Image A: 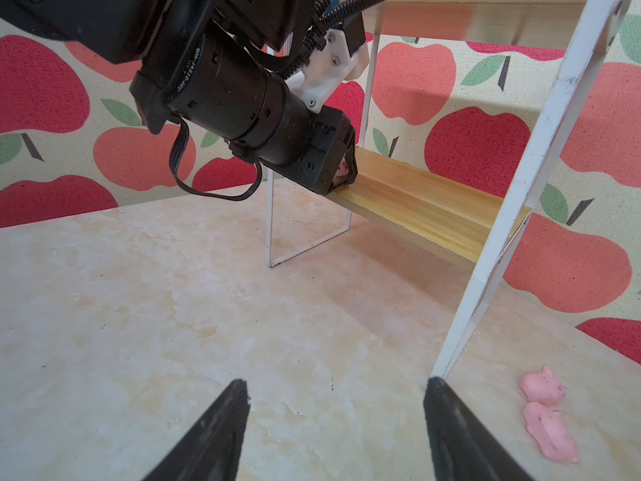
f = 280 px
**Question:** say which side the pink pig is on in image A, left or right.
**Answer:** right

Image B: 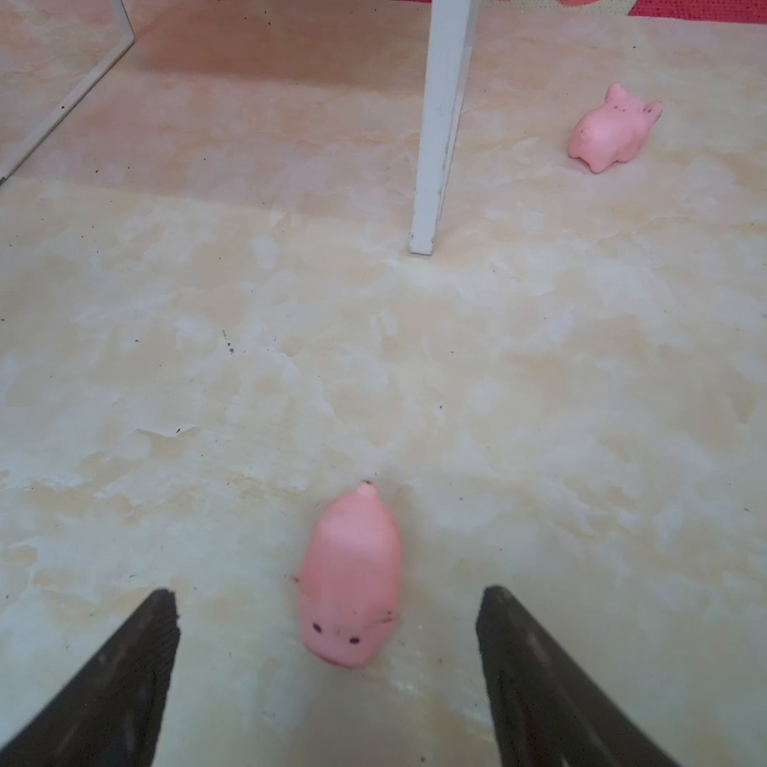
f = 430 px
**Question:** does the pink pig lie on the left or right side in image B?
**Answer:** right

